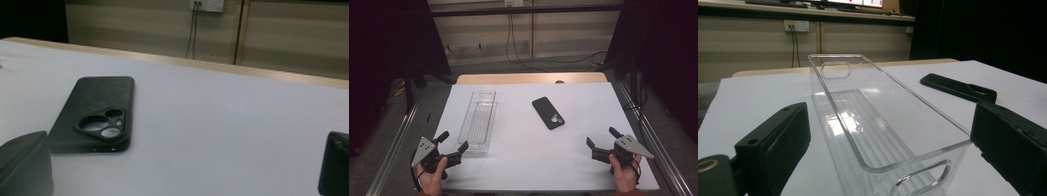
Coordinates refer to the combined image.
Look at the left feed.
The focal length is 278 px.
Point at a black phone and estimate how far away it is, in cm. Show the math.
Pixel: (93, 114)
Edge pixels: (59, 115), (131, 115)
Apparent size = 131 − 59 = 72 px
True size ≈ 7.5 cm
Distance = focal length × true size ÷ apparent size = 278 × 7.5 ÷ 72 = 29.0 cm
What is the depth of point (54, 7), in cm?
134.5
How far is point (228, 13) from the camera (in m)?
1.41
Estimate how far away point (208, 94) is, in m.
0.35
